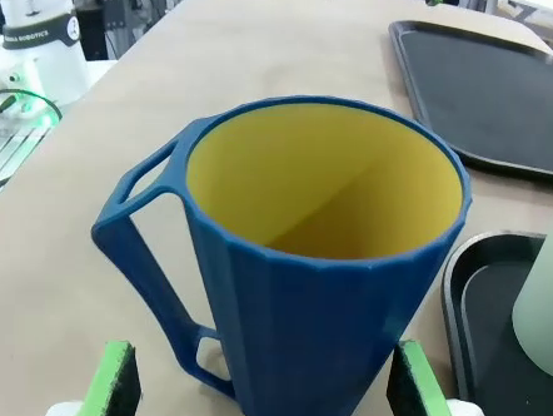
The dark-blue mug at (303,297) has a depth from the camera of 10 centimetres.
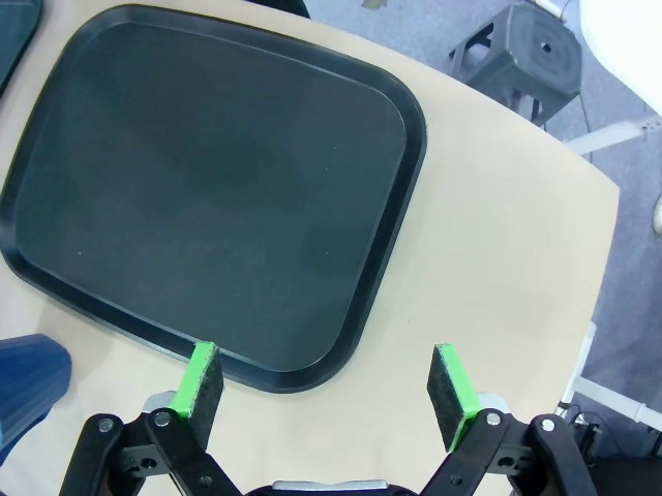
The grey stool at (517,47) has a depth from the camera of 78 centimetres.
